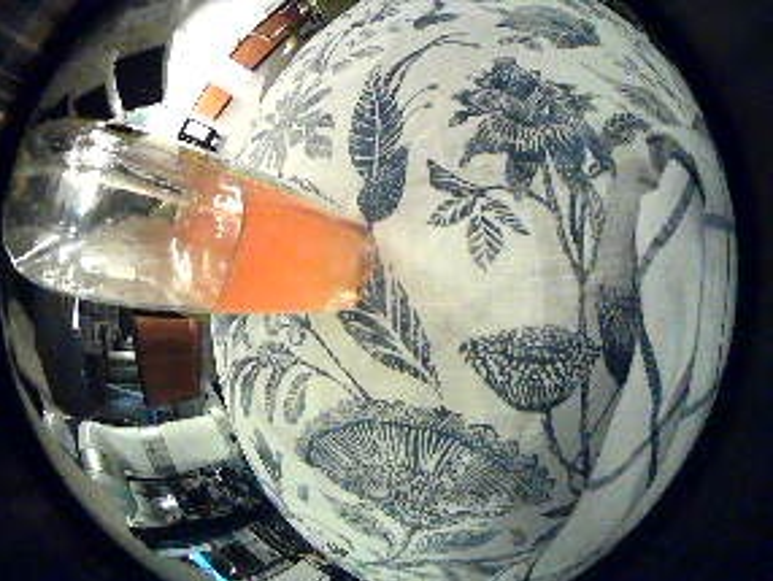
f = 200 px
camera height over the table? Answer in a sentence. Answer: The camera is at 2.9 inches.
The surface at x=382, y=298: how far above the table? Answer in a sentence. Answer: Its height is 0.0 inches.
